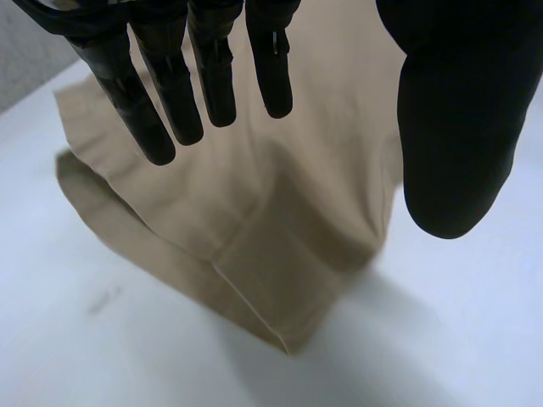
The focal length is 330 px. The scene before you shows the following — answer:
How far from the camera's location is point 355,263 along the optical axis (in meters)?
0.307

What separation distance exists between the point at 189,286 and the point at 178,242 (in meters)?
0.046

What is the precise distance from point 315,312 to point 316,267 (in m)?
0.040

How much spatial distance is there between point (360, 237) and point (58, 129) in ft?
1.592

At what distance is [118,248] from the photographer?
1.199 feet

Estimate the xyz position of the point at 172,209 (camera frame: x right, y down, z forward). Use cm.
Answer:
(-10.7, 0.4, 35.7)

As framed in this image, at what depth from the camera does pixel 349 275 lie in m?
0.306

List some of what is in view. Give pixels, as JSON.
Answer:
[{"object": "shorts", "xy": [271, 255]}]

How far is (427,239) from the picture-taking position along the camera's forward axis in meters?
0.317

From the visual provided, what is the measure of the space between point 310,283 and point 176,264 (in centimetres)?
14.0

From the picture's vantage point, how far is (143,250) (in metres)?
0.358

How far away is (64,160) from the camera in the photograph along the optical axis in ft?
1.469

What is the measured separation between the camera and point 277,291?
30.1 centimetres

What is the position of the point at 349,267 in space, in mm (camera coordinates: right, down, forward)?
(71, 56, 307)

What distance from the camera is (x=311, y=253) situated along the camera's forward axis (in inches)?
12.34
